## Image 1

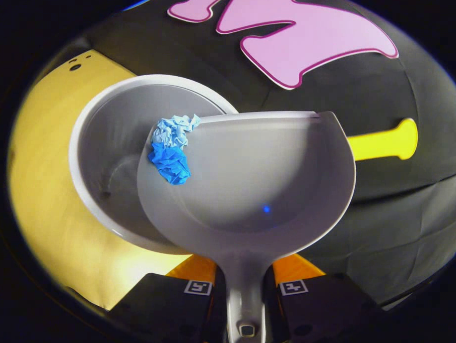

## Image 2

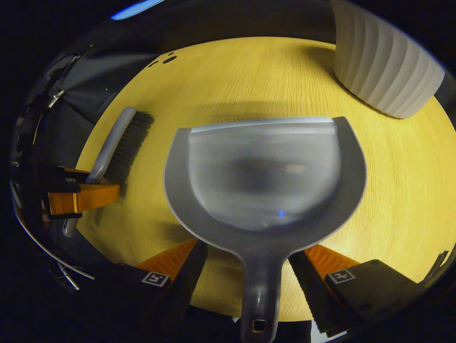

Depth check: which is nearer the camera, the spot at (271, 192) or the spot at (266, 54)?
the spot at (271, 192)
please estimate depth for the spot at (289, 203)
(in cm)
about 14.1 cm
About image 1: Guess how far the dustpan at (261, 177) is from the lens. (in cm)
about 15.1 cm
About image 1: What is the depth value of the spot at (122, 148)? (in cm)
about 18.0 cm
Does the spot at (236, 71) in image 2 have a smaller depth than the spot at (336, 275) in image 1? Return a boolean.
false
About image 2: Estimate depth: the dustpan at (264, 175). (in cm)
about 15.7 cm
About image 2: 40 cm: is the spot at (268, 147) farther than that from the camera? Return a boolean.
false
